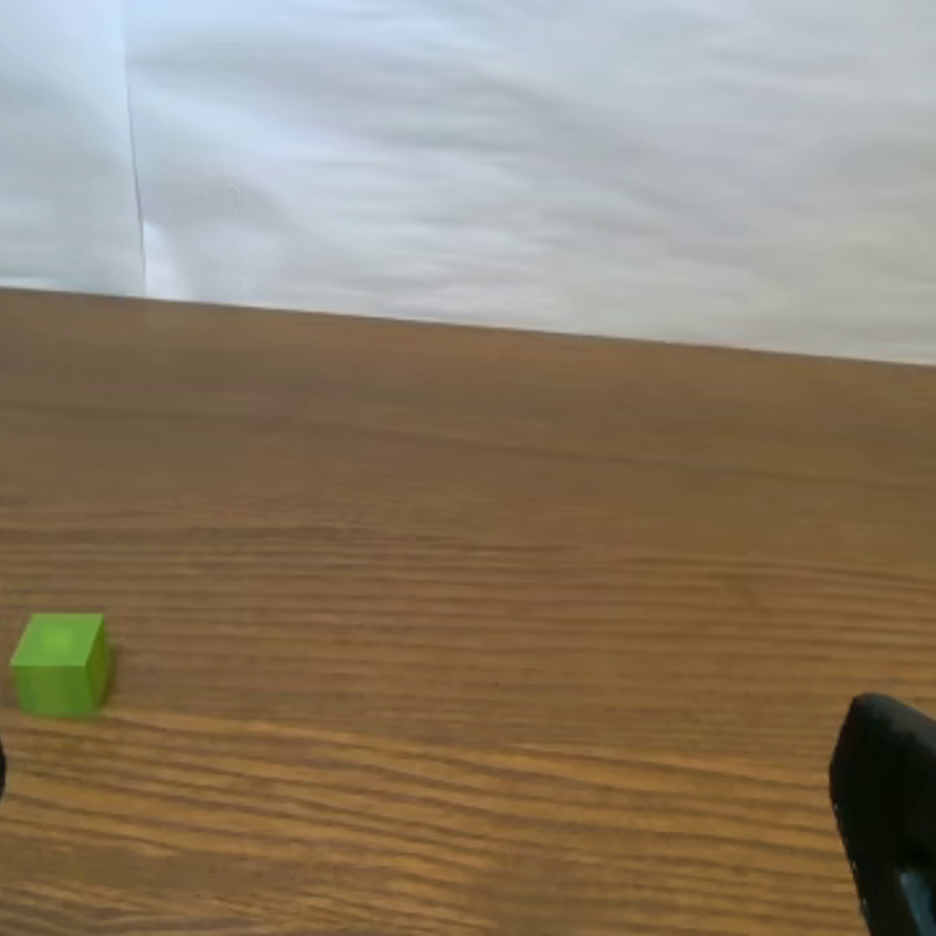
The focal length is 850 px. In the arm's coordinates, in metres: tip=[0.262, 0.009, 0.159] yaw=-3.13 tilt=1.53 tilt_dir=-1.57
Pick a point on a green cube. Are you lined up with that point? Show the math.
Green cube: at (61, 661)
Going straight down, the gripper lands: below the picture
Error right in the picture ~ -0.118 m
Error up in the picture ~ 0.153 m
Picture right, in the arm's axes = (cos(yaw), sin(yaw)) = (cos(-3.13), sin(-3.13)) = (-1.000, -0.012)
Picture up, in the arm's axes = (-sin(yaw), cos(yaw)) = (0.012, -1.000)
Move = error right * picture right + error up * picture up = -0.118 * (-1.000, -0.012) + 0.153 * (0.012, -1.000) = (0.120, -0.152) m
Target = tip + move = (0.262, 0.009) + (0.120, -0.152) = (0.382, -0.143) m
Distance to move = sqrt(0.120**2 + (-0.152)**2) = 0.194 m
Lined up (within 0.02 m)? 0.194 >= 0.02, so no
